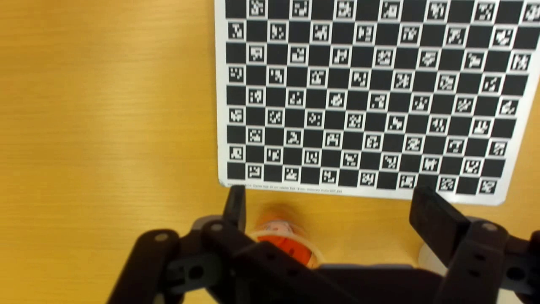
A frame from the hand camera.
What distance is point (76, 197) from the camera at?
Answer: The camera is 37 centimetres from point (76, 197).
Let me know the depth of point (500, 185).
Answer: It's about 31 centimetres away.
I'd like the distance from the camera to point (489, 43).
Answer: 28 centimetres from the camera.
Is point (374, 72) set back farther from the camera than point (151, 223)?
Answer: Nope
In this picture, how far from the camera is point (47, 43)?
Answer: Approximately 33 centimetres.
